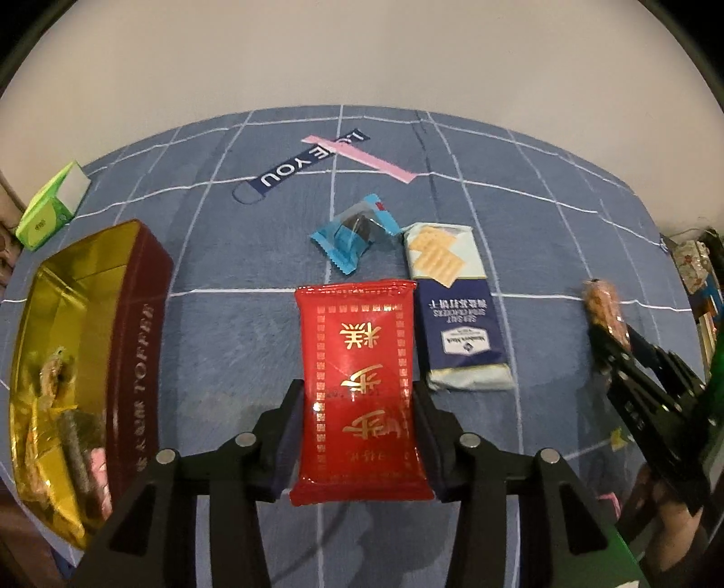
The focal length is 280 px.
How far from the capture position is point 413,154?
0.25m

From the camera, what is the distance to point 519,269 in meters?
0.20

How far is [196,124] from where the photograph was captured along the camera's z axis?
0.29m

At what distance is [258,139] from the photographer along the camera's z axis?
26.3 centimetres

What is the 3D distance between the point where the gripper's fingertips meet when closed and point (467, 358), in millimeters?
66

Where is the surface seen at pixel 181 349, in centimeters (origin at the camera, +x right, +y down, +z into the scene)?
(-11.9, 2.5, 16.1)

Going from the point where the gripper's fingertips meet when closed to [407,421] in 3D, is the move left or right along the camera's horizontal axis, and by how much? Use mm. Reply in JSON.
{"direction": "right", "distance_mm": 21}

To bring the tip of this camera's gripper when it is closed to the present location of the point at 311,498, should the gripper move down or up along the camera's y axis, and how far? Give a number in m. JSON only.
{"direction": "down", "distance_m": 0.044}

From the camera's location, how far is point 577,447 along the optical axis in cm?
13.7

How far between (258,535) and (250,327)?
5.42 inches

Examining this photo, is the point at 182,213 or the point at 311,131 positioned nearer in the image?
the point at 182,213

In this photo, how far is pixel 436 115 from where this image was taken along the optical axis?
302 millimetres

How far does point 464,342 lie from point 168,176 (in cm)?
34.1

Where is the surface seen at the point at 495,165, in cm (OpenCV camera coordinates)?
(15.8, -16.7, 25.7)

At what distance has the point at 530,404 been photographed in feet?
0.50

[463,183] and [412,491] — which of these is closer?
[412,491]

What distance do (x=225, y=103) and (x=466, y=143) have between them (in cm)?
33.6

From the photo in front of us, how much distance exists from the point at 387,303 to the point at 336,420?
0.174ft

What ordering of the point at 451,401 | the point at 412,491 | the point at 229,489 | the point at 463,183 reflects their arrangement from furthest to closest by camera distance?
the point at 463,183, the point at 451,401, the point at 412,491, the point at 229,489

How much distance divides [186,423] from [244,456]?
10.6 centimetres

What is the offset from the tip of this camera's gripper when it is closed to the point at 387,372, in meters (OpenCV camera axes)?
(0.012, -0.010, -0.020)

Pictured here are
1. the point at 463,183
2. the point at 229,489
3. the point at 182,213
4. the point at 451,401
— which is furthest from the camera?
the point at 463,183

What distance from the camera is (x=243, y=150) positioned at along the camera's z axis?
0.829ft

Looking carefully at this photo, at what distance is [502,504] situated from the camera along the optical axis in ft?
0.16

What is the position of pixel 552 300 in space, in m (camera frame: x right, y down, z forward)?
(0.159, -0.009, 0.186)

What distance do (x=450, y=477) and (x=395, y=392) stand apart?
0.152 ft

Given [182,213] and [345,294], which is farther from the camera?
[182,213]
